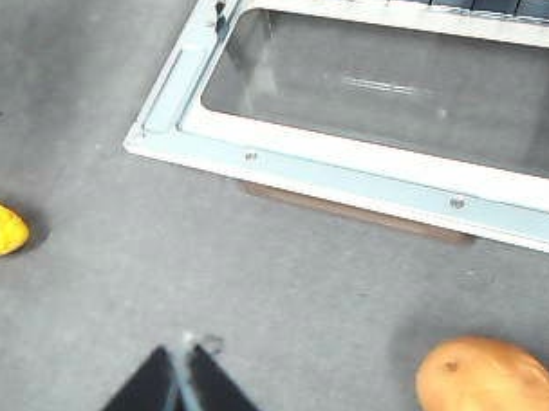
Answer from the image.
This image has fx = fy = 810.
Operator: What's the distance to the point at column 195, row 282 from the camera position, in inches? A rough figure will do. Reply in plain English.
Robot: Estimated at 20 inches.
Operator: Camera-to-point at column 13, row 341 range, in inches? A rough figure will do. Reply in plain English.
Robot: Close to 20 inches.
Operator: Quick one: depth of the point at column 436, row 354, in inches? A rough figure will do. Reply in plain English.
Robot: Roughly 17 inches from the viewpoint.
